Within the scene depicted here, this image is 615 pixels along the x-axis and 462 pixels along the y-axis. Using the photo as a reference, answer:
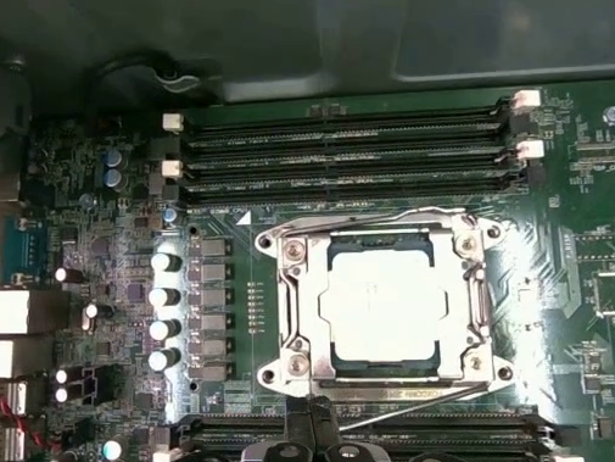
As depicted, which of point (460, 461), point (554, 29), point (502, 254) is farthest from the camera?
point (502, 254)

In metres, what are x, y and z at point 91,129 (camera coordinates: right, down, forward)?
(-0.097, -0.046, 0.211)

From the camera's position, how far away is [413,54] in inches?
7.29

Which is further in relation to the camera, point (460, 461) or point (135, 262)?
point (135, 262)

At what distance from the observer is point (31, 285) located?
207 millimetres

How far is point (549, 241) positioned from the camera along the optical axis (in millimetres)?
199

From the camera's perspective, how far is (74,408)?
7.92 inches

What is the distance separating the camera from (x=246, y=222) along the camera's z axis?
0.208 meters

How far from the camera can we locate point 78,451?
0.656ft

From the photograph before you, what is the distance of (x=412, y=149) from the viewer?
206 millimetres

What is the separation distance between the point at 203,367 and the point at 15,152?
127 mm

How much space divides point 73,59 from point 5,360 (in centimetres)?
11.8

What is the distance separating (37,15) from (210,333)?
130 millimetres

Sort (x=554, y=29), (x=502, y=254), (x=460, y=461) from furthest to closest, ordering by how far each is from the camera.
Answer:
(x=502, y=254) > (x=554, y=29) > (x=460, y=461)

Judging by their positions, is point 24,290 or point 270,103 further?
point 270,103

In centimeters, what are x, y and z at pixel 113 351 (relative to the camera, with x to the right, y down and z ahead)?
(-8.4, 5.2, 20.5)

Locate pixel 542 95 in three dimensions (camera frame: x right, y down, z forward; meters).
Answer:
(0.100, -0.057, 0.208)

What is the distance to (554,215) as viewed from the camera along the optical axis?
201 millimetres

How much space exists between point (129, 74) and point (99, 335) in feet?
0.366

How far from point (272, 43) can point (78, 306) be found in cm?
13.9

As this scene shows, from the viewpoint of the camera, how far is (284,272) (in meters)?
0.199

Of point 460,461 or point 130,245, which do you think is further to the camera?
point 130,245

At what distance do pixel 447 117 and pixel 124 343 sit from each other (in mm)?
168
